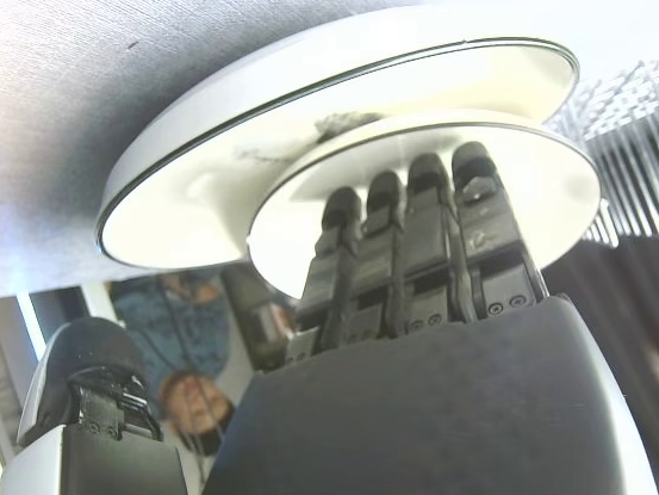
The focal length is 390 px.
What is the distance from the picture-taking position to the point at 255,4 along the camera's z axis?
0.097 meters

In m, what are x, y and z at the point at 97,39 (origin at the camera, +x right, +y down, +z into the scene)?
(-0.050, -0.044, 0.089)

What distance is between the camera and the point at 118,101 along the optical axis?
0.366ft

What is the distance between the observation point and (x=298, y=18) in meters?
0.106

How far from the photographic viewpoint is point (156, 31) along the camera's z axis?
94 millimetres

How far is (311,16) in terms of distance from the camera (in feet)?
0.351

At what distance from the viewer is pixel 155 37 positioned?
9.5 centimetres

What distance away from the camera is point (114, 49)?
9.4 centimetres

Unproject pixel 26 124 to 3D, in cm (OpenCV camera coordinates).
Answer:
(-7.8, -3.2, 10.7)

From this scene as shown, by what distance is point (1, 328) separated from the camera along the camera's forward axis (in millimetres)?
455

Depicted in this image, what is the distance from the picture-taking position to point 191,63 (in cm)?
10.8

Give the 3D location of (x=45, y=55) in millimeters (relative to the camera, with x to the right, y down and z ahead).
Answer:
(-60, -41, 88)
